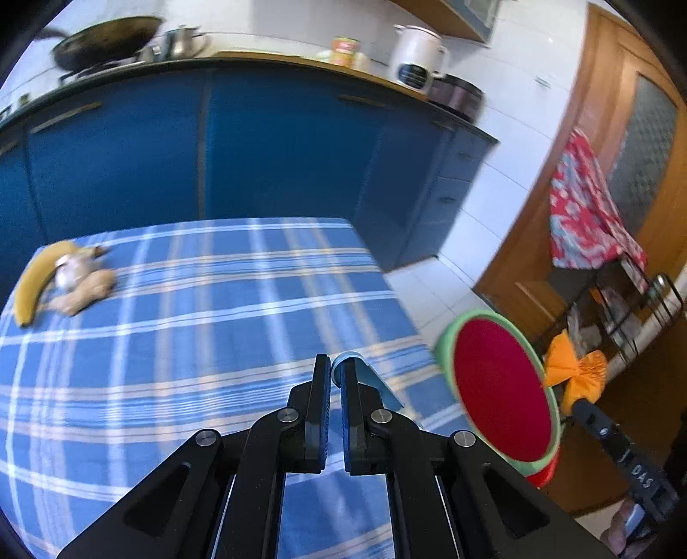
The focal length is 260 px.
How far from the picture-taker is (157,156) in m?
0.366

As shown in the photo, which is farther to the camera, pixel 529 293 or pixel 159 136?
pixel 529 293

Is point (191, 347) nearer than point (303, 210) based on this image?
Yes

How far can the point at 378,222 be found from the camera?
942mm

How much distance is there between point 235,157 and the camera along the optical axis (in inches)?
18.66

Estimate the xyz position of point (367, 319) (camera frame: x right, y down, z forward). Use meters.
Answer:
(0.031, 0.027, 0.276)

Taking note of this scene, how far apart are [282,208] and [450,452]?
66.7 cm

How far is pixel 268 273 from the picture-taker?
29.0cm

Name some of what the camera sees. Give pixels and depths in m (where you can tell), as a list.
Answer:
- bluish tube-like scrap (372,384)
- tablecloth (215,336): 0.218 m

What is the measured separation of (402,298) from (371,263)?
865 millimetres

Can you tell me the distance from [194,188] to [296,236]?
304 millimetres

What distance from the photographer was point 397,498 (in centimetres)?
4.6

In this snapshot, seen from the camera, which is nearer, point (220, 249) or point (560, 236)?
point (220, 249)

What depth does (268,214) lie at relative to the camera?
0.634 m

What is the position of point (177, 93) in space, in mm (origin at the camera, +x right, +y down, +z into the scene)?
(-285, -356, 306)

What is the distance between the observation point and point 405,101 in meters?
0.595

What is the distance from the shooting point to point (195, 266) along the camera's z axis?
0.269 meters

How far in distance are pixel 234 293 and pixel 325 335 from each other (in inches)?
4.00
